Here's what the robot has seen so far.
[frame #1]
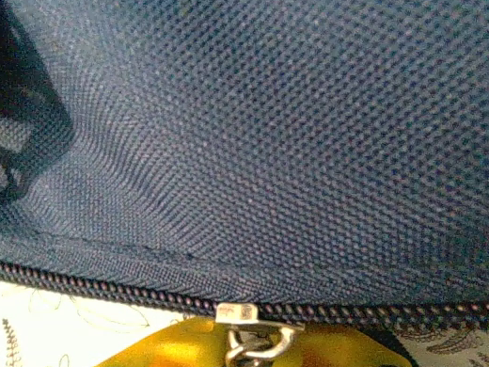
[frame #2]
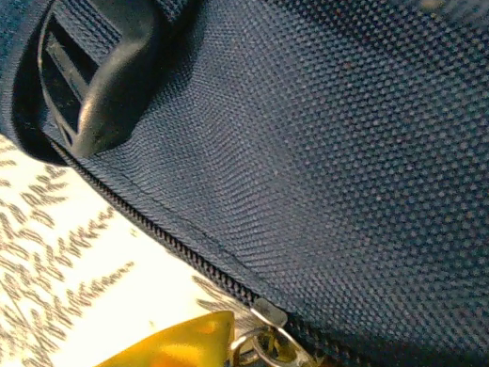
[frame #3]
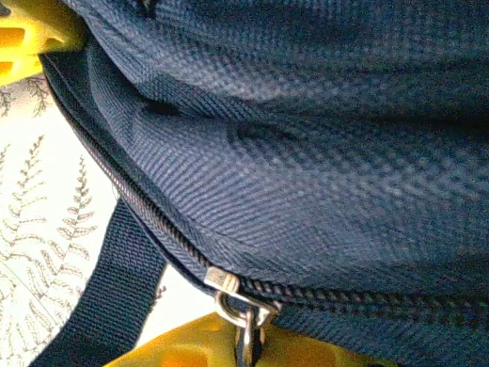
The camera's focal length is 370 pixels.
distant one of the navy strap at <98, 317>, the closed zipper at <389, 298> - the navy strap
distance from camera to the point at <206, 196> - 7.4 cm
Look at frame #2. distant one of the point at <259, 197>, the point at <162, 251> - the point at <162, 251>
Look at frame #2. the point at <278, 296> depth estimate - 8.0 cm
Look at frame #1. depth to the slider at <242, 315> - 7.0 cm
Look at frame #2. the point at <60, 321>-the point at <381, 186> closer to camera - the point at <381, 186>
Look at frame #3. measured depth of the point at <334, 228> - 6.6 cm
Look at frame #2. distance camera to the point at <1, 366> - 10.0 cm
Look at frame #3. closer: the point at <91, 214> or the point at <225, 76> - the point at <225, 76>
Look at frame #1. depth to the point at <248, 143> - 6.3 cm
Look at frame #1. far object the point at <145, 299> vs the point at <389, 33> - the point at <145, 299>
